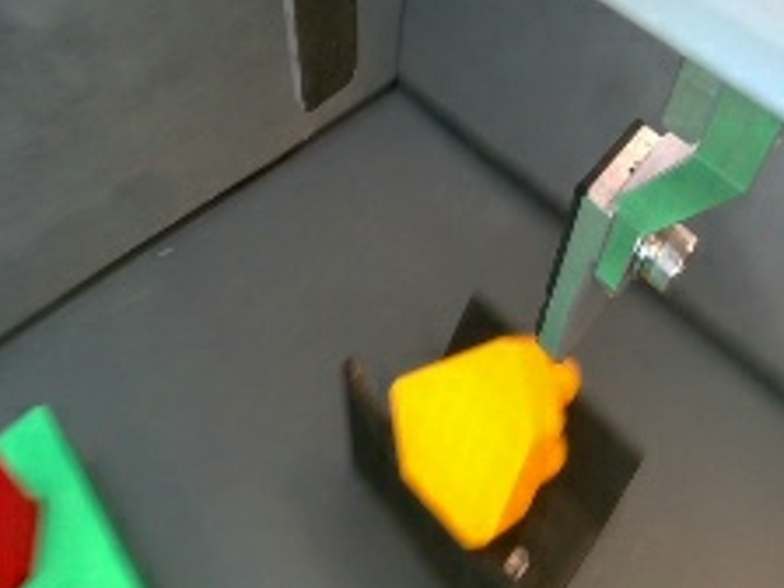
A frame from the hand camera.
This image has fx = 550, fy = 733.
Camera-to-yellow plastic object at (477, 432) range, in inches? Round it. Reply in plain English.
Its depth is about 9 in.

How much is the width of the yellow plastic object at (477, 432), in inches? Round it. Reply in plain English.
I'd put it at 3 in.

